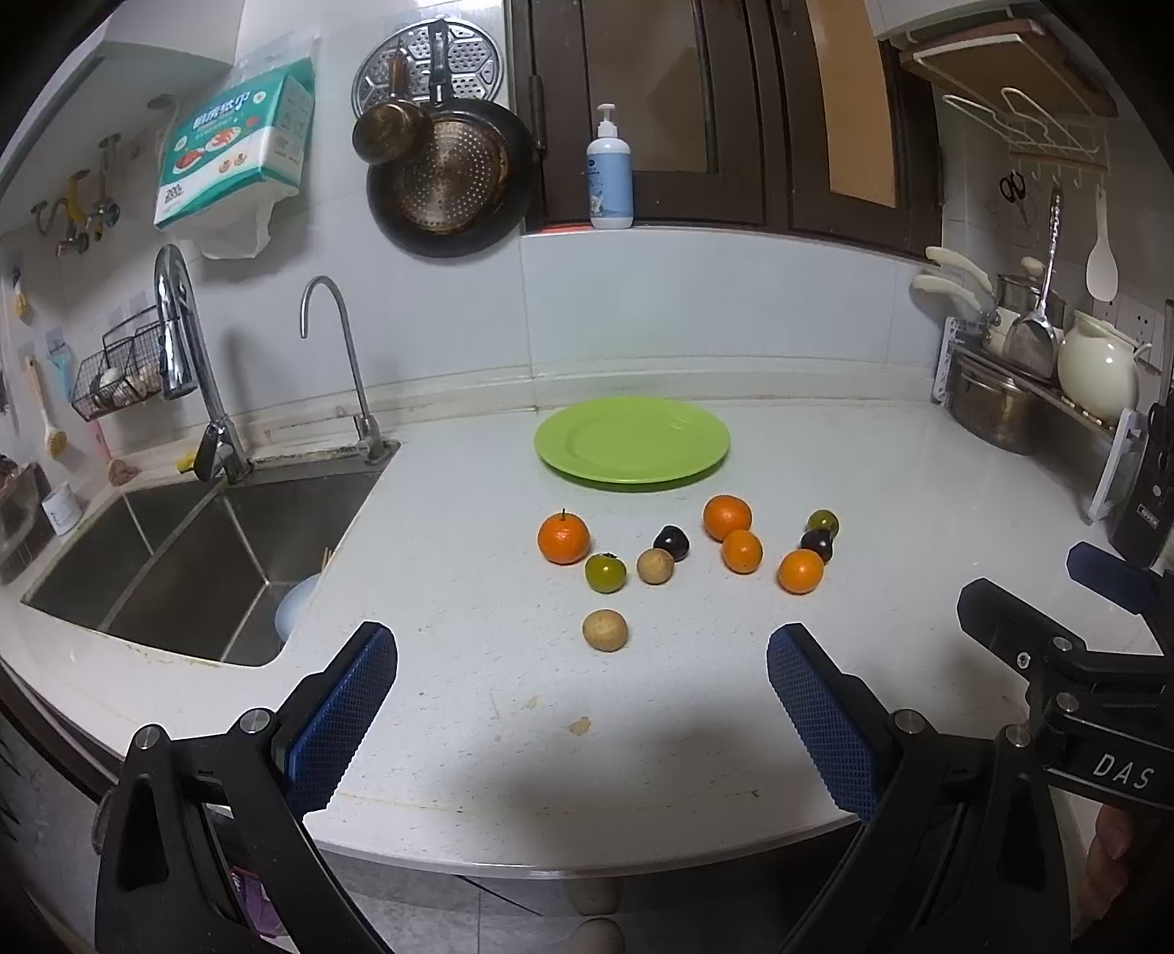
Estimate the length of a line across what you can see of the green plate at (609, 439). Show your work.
Physical size ≈ 21.6 cm
Edge pixels: (535, 440), (729, 440)
Apparent size = 729 - 535 = 194 px
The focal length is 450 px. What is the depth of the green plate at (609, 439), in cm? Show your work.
Distance from the camera = focal length × physical size / apparent size = 450 × 21.6 / 194 = 50.1 cm
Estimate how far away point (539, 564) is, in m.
0.350
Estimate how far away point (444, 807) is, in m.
0.186
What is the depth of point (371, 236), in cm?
49.1
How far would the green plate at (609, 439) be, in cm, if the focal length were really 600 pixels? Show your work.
Distance from the camera = focal length × physical size / apparent size = 600 × 21.6 / 194 = 66.8 cm
